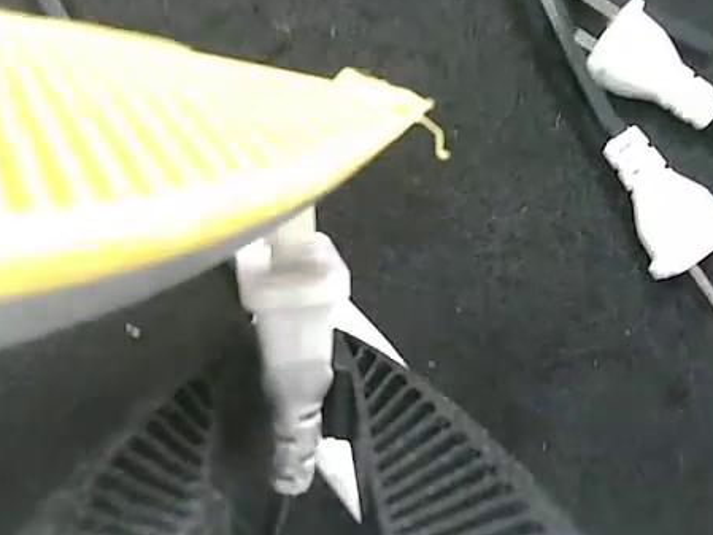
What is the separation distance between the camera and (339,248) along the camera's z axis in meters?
0.18

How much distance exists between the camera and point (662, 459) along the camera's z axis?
0.616 feet

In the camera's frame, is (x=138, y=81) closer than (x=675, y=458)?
Yes

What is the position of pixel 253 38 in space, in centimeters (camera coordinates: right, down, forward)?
(-2.7, -6.0, 18.9)

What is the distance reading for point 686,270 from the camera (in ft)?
0.65

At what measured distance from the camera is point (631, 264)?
0.20 metres

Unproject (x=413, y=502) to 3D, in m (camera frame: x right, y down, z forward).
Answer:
(0.007, 0.029, 0.089)

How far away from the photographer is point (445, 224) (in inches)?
7.44

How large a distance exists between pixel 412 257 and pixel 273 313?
3.36 inches

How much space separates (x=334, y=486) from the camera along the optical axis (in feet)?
0.56

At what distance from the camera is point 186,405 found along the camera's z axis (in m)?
0.10

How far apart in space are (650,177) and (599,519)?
8.8cm

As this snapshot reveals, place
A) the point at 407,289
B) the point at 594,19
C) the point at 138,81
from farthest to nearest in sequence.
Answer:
the point at 594,19 > the point at 407,289 > the point at 138,81

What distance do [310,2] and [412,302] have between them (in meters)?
0.09

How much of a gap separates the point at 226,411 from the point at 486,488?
0.04 meters

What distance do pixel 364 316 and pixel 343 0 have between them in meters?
0.09

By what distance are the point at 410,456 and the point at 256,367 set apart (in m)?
0.03

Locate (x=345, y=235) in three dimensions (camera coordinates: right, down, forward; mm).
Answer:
(-3, -8, 184)

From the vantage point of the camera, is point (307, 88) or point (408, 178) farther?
point (408, 178)

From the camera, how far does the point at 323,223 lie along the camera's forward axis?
0.603ft

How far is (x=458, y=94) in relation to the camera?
0.643 feet

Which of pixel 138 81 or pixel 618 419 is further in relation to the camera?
pixel 618 419

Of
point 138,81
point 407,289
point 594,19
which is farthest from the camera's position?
point 594,19
